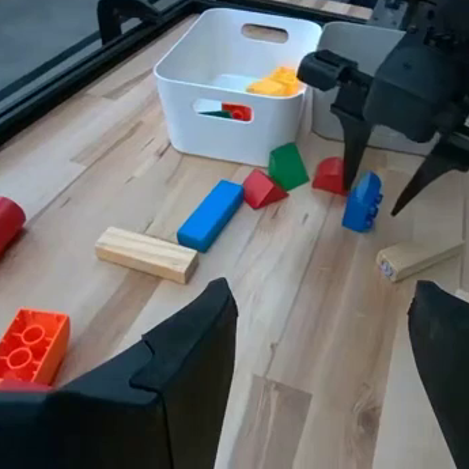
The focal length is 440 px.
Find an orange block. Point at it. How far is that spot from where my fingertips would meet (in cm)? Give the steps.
Where the fingertips would meet: pixel (321, 305), depth ≈ 11.0 cm
Orange block: pixel (26, 358), depth ≈ 26.1 cm
Forward = object depth - fingertip depth = 26.1 - 11.0 = 15.1 cm
Right of the fingertips ≈ -16.2 cm
Down from the fingertips ≈ 5.9 cm
Straight-line distance = √(forward² + right² + down²) = √(15.1² + (-16.2)² + 5.9²) = 22.9 cm
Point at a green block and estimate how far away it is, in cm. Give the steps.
Position in the image: (286, 170)
Edges: (277, 149), (293, 186)
Size in pixels = √((293 - 277)² + (186 - 149)²) = 40 px
Physical size ≈ 3.9 cm
Distance from the camera = focal length × physical size / size in pixels = 440 × 3.9 / 40 = 42.9 cm
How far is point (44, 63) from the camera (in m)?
2.490
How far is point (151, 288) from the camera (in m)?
0.328
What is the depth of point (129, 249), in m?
0.334
